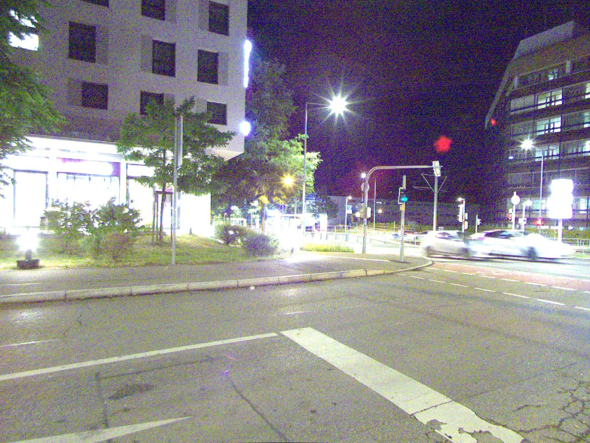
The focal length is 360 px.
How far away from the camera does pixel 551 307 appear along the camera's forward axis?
6.85 m

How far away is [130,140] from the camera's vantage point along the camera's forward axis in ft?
47.5

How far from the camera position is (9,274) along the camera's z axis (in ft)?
22.9

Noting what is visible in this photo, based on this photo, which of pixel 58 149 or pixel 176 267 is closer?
pixel 176 267

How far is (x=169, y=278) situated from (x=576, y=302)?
8222 mm

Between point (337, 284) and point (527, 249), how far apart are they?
1554 centimetres

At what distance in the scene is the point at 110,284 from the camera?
671 centimetres

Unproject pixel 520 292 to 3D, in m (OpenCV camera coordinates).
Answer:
(4.99, 1.51, 8.19)

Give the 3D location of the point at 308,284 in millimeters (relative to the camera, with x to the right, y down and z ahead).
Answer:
(307, 1376, 8232)

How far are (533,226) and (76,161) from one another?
55.7 metres

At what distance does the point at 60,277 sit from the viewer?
697 centimetres

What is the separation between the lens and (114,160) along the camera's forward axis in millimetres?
19052

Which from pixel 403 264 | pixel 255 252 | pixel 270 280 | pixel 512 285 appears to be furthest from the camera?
pixel 403 264

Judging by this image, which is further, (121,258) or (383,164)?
(383,164)

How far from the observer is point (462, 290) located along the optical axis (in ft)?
27.0

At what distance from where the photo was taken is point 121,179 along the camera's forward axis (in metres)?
19.1

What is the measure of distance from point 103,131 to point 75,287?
14.9 metres

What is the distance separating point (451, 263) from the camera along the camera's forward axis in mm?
14172

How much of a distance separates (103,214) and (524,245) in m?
19.6

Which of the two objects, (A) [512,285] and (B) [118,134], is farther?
(B) [118,134]

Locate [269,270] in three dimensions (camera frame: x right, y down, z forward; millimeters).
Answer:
(-663, 1190, 9245)

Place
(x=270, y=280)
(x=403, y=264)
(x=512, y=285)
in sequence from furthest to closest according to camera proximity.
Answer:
1. (x=403, y=264)
2. (x=512, y=285)
3. (x=270, y=280)

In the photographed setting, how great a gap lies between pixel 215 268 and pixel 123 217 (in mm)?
4221
